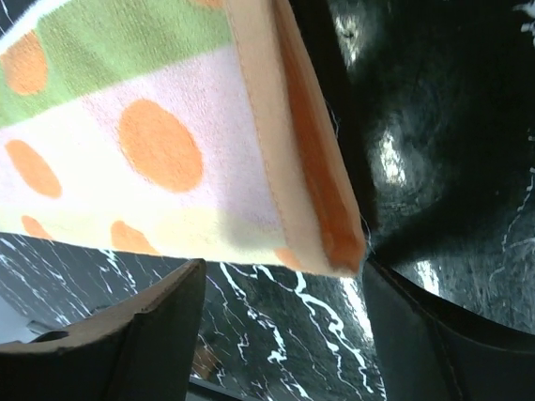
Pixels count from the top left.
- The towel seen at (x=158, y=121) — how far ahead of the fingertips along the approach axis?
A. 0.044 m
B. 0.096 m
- A
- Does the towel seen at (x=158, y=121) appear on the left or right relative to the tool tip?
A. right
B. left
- B
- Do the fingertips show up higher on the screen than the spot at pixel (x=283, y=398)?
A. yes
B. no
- A
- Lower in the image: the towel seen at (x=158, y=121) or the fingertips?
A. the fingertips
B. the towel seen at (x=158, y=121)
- A
